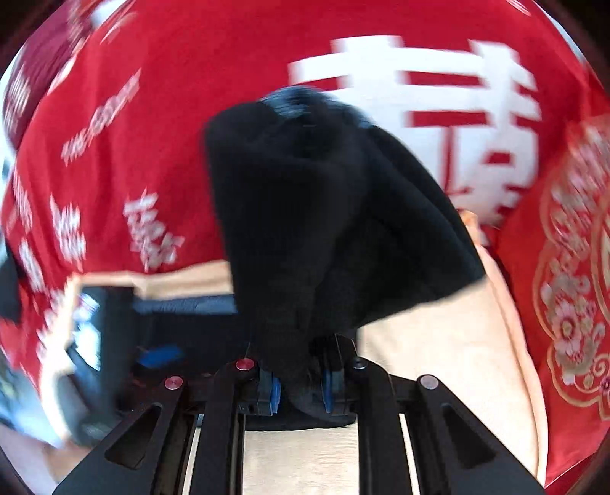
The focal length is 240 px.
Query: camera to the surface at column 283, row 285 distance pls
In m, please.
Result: 0.080
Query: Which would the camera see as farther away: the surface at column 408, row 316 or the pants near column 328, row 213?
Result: surface at column 408, row 316
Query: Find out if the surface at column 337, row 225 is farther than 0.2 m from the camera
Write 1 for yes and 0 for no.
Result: 0
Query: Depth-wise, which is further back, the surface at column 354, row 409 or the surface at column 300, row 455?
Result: surface at column 300, row 455
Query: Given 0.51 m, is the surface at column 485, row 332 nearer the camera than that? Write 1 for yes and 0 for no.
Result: 1
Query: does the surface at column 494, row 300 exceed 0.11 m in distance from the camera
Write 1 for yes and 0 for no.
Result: 1
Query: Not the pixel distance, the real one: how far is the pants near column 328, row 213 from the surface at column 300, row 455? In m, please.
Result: 0.247
